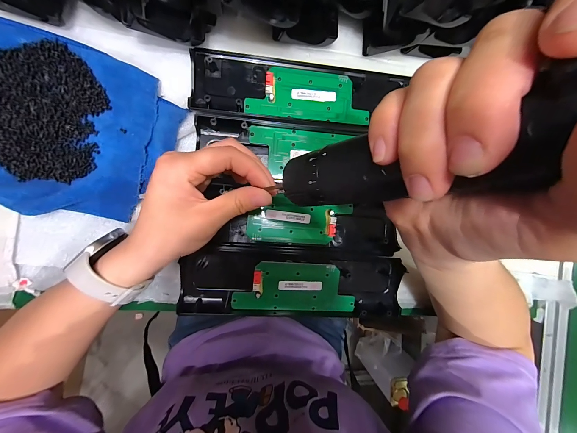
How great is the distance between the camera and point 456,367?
230 mm

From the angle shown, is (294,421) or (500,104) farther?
(294,421)

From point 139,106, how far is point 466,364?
396mm

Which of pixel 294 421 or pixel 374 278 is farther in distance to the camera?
pixel 374 278

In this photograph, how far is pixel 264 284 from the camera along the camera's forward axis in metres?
0.272

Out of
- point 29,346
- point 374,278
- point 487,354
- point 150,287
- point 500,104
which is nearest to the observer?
point 500,104

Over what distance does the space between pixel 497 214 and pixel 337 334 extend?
453 mm

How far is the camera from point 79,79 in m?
0.240

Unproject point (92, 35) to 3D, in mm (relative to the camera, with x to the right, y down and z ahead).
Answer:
(-194, -179, 248)

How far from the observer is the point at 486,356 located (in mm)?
227

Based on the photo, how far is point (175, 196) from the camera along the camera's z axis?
17.3 cm

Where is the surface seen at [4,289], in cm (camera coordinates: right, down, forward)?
(-27.7, 7.1, 24.4)

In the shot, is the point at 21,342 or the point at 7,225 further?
the point at 7,225

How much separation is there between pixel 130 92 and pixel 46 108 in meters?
0.075

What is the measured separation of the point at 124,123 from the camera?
0.251 meters

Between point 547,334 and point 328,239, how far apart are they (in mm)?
354

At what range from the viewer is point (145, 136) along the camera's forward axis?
0.833ft

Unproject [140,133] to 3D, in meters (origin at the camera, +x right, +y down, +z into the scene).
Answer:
(-0.150, -0.084, 0.254)

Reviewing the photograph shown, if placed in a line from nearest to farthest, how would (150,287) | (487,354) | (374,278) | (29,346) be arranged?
(29,346), (487,354), (150,287), (374,278)

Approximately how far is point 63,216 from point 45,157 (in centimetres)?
5.8

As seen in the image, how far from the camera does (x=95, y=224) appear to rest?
0.259m

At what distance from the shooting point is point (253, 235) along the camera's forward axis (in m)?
0.267
